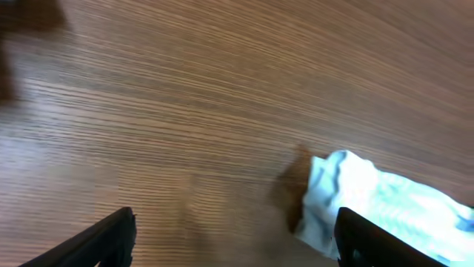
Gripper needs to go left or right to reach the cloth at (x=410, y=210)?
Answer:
right
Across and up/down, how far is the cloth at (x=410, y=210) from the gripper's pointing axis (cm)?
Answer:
right by 16.3cm, then down by 9.0cm
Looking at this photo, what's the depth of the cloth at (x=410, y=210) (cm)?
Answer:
22.4cm
